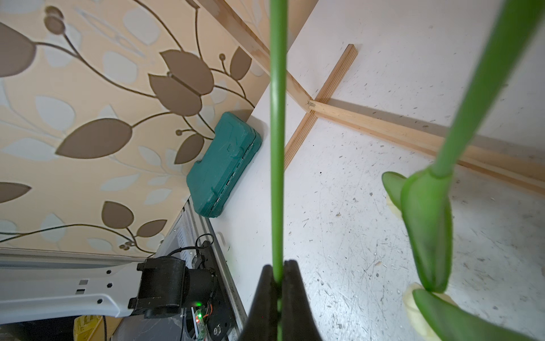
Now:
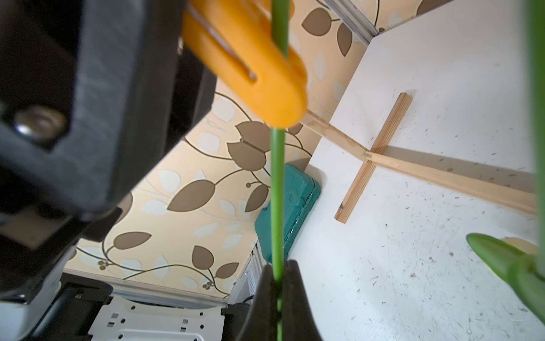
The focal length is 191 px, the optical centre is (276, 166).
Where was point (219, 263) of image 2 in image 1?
[141, 221]
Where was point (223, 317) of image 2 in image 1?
[140, 272]
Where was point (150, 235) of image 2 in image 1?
[28, 188]
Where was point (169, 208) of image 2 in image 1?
[58, 152]
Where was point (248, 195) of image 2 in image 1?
[178, 145]
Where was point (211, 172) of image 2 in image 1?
[126, 111]
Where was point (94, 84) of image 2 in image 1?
out of view
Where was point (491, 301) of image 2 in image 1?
[394, 228]
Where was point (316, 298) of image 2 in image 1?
[249, 244]
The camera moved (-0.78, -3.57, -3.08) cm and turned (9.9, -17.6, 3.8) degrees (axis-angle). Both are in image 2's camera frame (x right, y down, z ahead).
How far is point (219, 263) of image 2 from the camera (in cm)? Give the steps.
Match in image 1: (141, 221)
Lens distortion: small, but non-square pixels can throw off triangulation
Depth ~ 69.9 cm
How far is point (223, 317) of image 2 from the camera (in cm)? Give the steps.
Match in image 1: (140, 272)
Lens distortion: small, but non-square pixels can throw off triangulation
Depth ~ 38.3 cm
